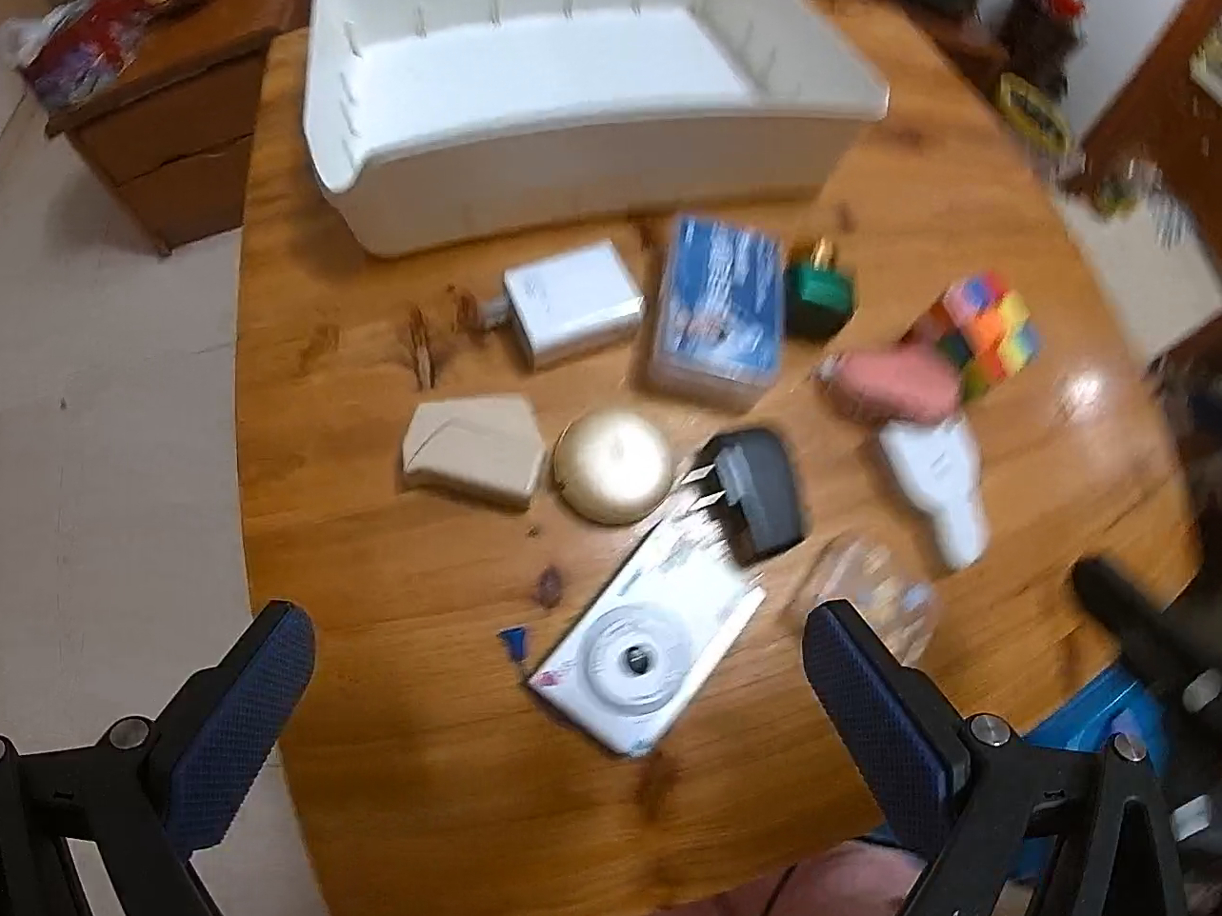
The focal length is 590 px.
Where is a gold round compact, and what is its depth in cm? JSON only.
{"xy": [611, 461], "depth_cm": 24.5}
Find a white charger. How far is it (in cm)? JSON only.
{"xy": [934, 461], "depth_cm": 24.6}
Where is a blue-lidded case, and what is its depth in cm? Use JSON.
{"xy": [718, 346], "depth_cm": 24.7}
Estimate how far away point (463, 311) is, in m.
0.285
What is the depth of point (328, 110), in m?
0.261
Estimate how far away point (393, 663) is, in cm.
23.1
